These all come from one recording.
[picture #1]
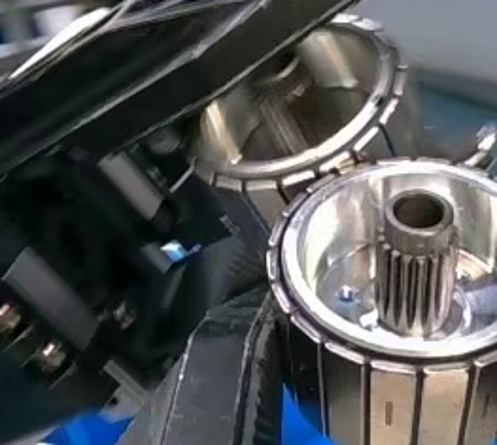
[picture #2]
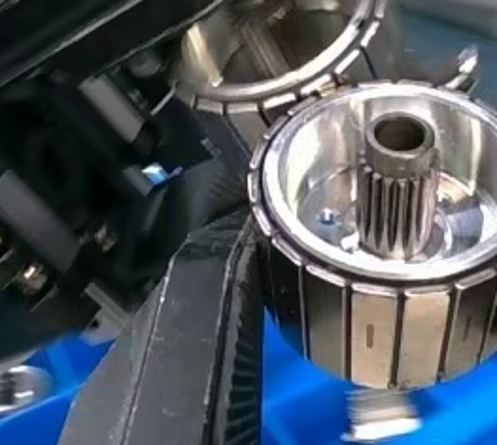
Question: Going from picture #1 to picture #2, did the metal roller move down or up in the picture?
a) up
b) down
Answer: a

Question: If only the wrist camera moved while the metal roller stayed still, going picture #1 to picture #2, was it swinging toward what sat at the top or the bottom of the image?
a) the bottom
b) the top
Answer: a

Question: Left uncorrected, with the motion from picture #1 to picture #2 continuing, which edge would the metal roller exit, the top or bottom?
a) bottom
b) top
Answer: b

